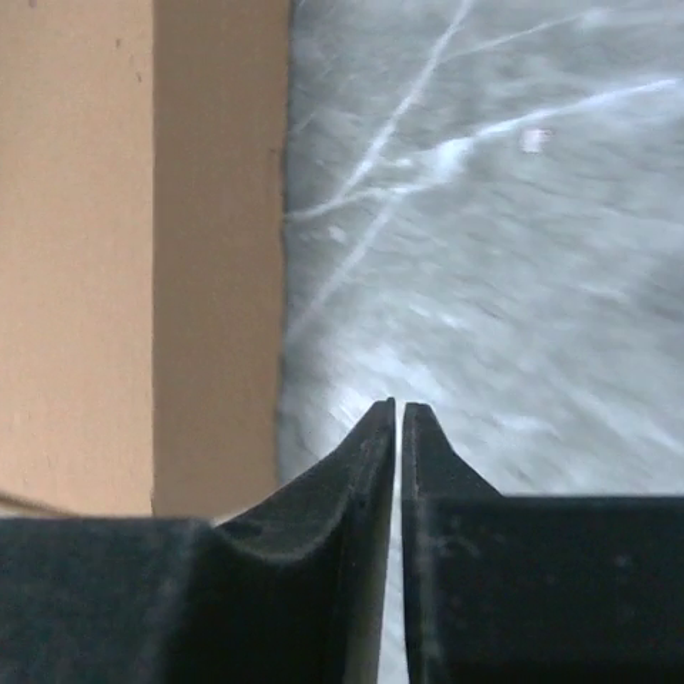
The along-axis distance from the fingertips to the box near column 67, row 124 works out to 11.8 centimetres.
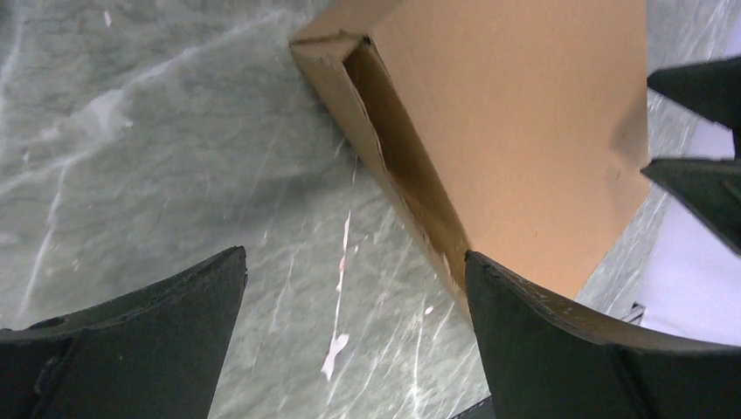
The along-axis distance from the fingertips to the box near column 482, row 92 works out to 6.1 centimetres.
